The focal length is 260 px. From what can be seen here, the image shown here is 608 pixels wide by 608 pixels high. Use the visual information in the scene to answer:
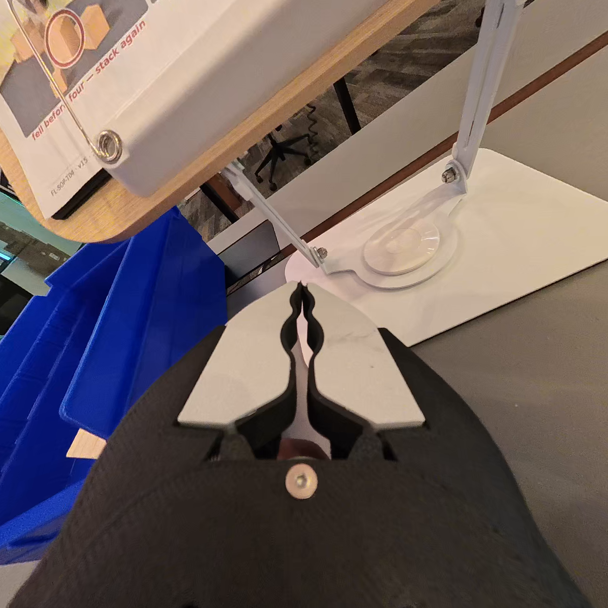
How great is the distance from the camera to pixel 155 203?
116 millimetres

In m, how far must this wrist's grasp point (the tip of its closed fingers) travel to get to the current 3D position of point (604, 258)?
0.173

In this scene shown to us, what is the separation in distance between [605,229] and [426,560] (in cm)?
21.6

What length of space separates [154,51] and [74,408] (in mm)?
156

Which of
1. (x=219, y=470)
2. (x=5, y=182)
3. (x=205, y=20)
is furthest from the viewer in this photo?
(x=5, y=182)

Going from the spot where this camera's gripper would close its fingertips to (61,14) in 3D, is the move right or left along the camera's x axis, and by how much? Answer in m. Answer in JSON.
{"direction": "left", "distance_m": 0.103}

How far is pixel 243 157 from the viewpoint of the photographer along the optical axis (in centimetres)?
341.4

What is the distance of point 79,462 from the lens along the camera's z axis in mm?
266

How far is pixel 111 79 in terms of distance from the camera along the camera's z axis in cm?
10.8

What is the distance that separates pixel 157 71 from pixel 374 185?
0.818 feet

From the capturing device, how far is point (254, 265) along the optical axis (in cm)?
34.2

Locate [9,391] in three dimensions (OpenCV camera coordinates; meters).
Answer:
(-0.292, 0.087, 0.252)

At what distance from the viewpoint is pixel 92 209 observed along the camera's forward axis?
0.123 m

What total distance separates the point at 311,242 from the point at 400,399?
249 mm

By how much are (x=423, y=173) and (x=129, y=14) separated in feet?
0.823

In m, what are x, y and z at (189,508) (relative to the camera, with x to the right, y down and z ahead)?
(-0.020, 0.036, 0.045)

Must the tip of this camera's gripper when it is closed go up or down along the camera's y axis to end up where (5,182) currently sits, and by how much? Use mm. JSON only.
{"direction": "up", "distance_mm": 370}

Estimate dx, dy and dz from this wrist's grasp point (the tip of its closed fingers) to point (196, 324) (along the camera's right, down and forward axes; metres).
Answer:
(-0.100, 0.030, 0.094)

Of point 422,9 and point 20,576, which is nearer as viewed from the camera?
point 422,9

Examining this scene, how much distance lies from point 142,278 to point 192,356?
0.507 ft

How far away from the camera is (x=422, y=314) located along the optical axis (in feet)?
0.603

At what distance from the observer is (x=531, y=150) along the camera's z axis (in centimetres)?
21.5

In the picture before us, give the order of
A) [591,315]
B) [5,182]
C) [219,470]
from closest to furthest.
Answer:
1. [219,470]
2. [591,315]
3. [5,182]

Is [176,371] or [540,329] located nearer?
[176,371]

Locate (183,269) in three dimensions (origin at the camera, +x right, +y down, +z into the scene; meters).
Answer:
(-0.124, -0.035, 0.262)

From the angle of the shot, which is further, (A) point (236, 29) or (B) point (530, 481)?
(B) point (530, 481)

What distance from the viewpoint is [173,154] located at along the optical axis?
0.331 feet
